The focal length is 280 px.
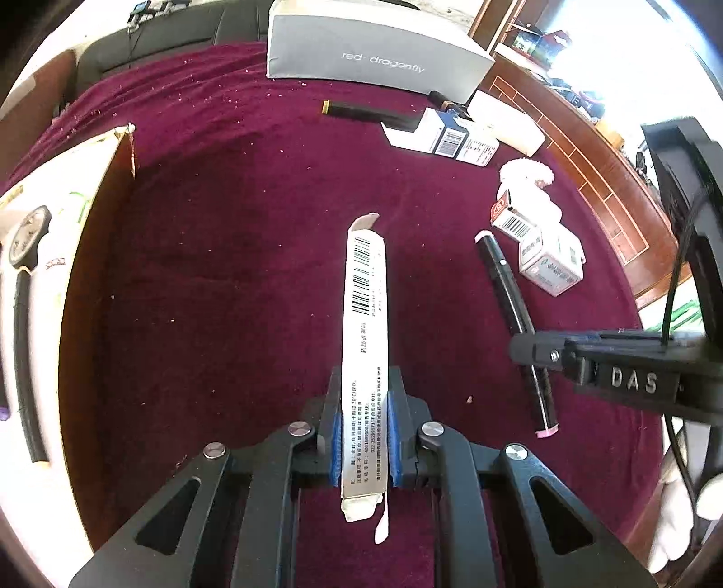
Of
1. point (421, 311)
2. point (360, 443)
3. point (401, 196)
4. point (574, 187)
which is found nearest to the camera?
point (360, 443)

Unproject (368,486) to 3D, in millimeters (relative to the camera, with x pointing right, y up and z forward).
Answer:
(2, -65, 85)

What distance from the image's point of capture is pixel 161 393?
101 millimetres

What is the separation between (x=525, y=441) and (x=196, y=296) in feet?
0.672

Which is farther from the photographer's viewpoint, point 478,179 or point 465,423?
point 478,179

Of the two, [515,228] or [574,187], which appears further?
[574,187]

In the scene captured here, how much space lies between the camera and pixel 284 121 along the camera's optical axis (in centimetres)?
20.3

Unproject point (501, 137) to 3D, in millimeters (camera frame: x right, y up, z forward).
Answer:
(189, 230, 292)

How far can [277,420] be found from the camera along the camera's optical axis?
11.2 cm

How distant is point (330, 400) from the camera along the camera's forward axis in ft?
0.297

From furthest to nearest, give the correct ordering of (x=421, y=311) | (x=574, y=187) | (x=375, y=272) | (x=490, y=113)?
1. (x=574, y=187)
2. (x=490, y=113)
3. (x=421, y=311)
4. (x=375, y=272)

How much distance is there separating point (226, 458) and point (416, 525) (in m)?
0.100

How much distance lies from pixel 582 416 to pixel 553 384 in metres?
0.046

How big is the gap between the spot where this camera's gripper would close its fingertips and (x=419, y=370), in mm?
30

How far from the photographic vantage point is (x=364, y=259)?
12.0cm

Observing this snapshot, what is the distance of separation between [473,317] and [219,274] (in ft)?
0.487

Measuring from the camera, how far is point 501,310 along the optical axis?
0.550ft

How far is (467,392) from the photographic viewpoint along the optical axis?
0.138 m

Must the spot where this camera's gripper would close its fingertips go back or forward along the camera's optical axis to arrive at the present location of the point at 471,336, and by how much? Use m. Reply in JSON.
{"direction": "forward", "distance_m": 0.023}

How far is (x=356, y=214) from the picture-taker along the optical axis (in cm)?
17.1

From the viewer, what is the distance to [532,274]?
18.4 centimetres

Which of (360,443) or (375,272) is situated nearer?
(360,443)

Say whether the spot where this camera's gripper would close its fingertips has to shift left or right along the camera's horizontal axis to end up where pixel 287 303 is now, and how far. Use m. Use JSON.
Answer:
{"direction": "left", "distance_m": 0.038}

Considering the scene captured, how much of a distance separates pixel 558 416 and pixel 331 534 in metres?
0.160

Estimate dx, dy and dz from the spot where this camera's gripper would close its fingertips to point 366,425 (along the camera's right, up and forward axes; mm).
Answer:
(2, -8, -37)

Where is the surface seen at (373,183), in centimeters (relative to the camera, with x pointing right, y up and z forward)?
(0.8, 8.9, 18.8)

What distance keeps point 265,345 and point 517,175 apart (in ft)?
0.805
